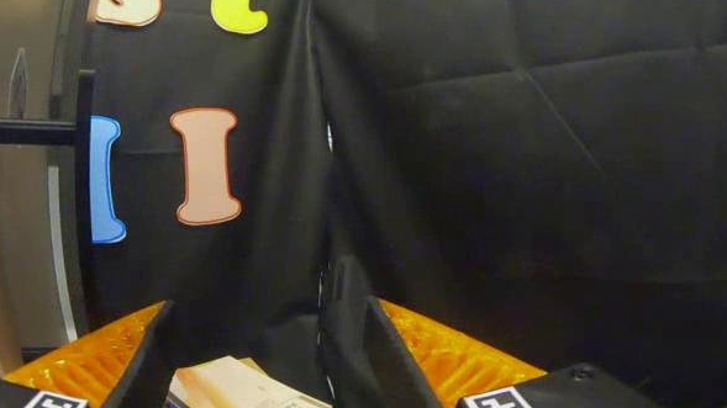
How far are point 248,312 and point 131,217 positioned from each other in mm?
414

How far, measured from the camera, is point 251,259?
0.974 m

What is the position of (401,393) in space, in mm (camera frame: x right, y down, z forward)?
(15, 65, 106)

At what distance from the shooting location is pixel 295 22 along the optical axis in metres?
0.986

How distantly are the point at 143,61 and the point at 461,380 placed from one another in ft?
3.071

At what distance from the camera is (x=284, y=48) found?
97.5 centimetres

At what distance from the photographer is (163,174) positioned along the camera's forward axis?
2.669 ft

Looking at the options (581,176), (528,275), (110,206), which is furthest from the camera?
(110,206)

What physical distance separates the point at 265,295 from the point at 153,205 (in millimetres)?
390

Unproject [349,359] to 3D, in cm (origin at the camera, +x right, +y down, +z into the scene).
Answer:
(-1.4, 47.6, 99.0)

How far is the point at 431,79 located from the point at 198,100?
1.788 ft

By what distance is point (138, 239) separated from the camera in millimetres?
790

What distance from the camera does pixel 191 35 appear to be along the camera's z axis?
2.661 ft

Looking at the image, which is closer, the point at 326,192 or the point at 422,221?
the point at 422,221

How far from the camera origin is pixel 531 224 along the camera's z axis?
605 millimetres

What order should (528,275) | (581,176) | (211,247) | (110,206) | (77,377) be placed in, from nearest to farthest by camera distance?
(77,377), (581,176), (528,275), (110,206), (211,247)

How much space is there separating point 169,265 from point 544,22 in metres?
0.956

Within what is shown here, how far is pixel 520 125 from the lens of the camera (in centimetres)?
59.3

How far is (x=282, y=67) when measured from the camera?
0.975 m

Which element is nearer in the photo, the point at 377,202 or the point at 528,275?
the point at 528,275

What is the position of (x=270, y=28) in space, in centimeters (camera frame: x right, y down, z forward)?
(-23.6, -53.7, 94.5)

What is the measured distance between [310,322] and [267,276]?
0.637 ft
